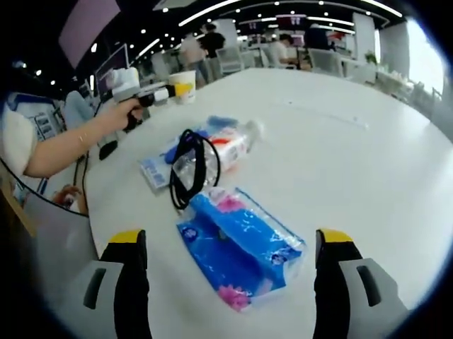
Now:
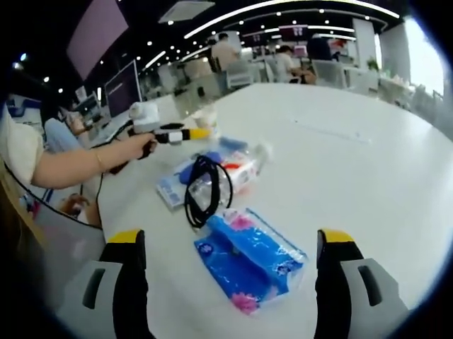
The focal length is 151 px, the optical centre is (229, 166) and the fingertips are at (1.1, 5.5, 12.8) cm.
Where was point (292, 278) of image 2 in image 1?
[289, 268]
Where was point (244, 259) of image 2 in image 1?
[233, 246]
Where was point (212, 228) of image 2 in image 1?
[197, 209]
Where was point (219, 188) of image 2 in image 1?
[205, 165]
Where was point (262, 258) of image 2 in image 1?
[253, 245]
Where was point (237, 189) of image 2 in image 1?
[225, 167]
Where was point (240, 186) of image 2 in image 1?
[229, 163]
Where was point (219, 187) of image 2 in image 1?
[205, 164]
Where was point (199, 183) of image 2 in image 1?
[184, 161]
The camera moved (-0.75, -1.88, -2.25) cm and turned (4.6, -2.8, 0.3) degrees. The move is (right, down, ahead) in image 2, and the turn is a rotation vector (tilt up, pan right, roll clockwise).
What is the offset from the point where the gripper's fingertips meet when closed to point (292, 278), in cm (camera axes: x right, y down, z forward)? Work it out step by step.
Match in image 1: (289, 268)
Lens distortion: too large to triangulate
Depth ≈ 13.3 cm
Right of the camera ≈ 7.7 cm
Down from the camera ≈ 13.6 cm
Offset = (right, down, depth) − fingertips = (7.7, 13.6, 13.3) − (1.1, 5.5, 12.8) = (6.6, 8.1, 0.5) cm
Between the fingers? no
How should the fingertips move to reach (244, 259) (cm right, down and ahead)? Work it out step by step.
Match in image 1: (233, 246)
Lens distortion: too large to triangulate
Depth ≈ 15.0 cm
Right of the camera ≈ 1.8 cm
Down from the camera ≈ 10.8 cm
Offset = (right, down, depth) − fingertips = (1.8, 10.8, 15.0) − (1.1, 5.5, 12.8) = (0.7, 5.3, 2.2) cm
Between the fingers? no
